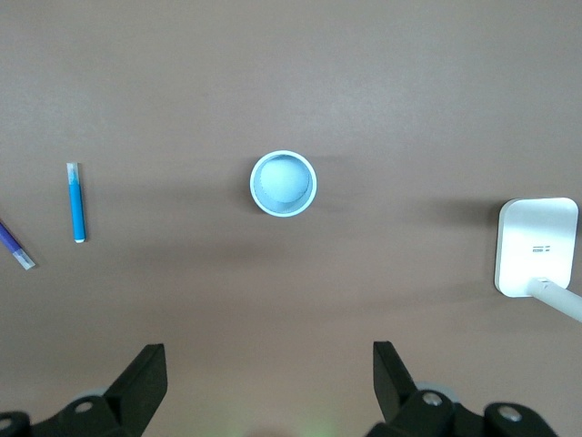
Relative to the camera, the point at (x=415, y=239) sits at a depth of 59 centimeters.
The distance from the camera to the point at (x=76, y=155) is 56 centimeters.
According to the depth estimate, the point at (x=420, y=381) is 65 centimeters from the camera.
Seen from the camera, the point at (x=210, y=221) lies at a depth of 58 centimeters.
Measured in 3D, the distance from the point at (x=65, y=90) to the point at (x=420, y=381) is 78 centimeters.
